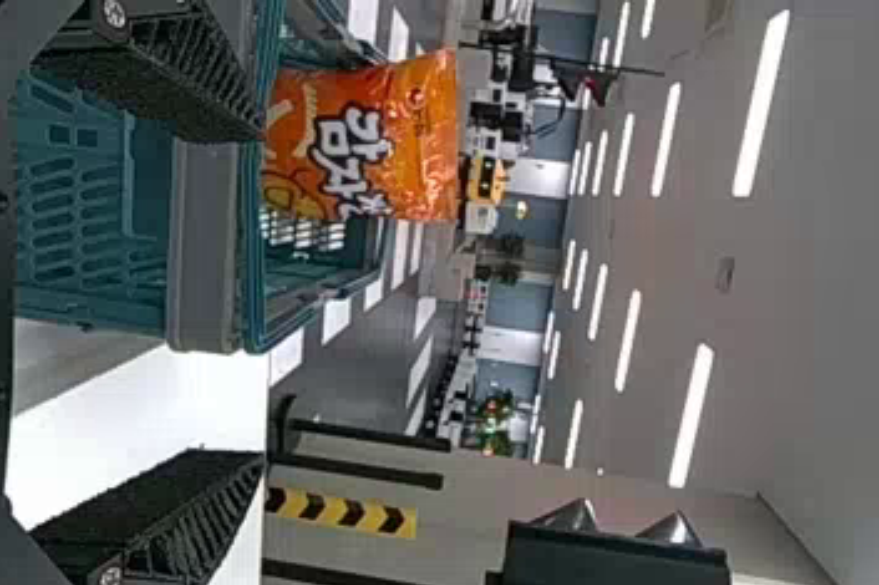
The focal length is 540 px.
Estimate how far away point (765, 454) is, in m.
3.108
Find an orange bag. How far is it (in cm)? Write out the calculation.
Location: (362, 153)
Endpoints: (359, 70), (359, 212)
Size in pixels = 212 - 70 = 142 px
Real size ~ 12.5 cm
Distance from the camera = focal length * real size / size in pixels = 540 * 12.5 / 142 = 47.5 cm
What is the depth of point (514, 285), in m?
11.182
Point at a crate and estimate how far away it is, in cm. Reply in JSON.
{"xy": [160, 255], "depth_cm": 28.1}
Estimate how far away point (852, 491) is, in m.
2.364
